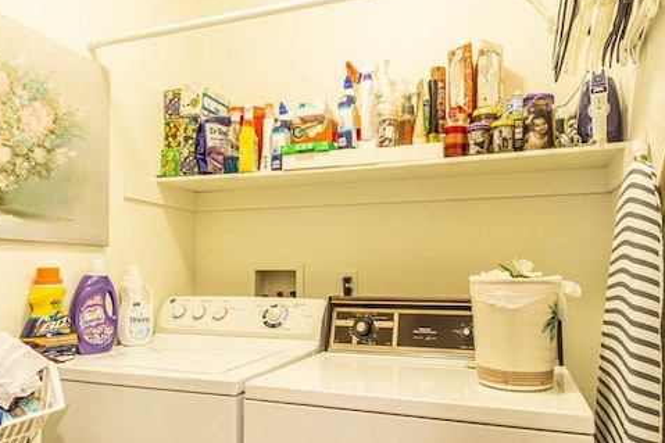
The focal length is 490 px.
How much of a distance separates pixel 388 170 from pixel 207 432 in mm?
1002

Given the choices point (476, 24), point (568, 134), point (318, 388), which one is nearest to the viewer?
point (318, 388)

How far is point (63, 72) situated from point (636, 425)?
177 cm

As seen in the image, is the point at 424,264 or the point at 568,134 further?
the point at 424,264

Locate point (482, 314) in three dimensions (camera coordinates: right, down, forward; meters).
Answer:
(0.34, 0.21, 1.10)

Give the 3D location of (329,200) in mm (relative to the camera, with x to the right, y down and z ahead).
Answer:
(-11, -85, 2008)

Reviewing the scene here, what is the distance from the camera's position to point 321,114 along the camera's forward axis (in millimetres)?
1767

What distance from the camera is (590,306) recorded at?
168 centimetres

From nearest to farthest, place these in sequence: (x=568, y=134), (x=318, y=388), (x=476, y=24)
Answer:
(x=318, y=388) < (x=568, y=134) < (x=476, y=24)

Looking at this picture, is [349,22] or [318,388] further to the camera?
[349,22]

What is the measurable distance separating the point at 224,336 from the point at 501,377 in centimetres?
103

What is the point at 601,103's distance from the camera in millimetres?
1482

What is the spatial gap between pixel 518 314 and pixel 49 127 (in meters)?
1.41

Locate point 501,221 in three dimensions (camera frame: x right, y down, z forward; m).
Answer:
(0.62, 0.00, 1.79)

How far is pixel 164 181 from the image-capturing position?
6.44ft

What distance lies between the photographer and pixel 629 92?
4.90 ft

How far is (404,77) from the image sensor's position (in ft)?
6.39

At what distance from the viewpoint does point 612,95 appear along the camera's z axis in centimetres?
149

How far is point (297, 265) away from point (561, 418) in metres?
1.29

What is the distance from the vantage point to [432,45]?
192 cm

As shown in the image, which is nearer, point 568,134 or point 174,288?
point 568,134

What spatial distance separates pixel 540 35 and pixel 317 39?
2.89 feet

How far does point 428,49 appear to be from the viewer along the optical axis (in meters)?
1.92
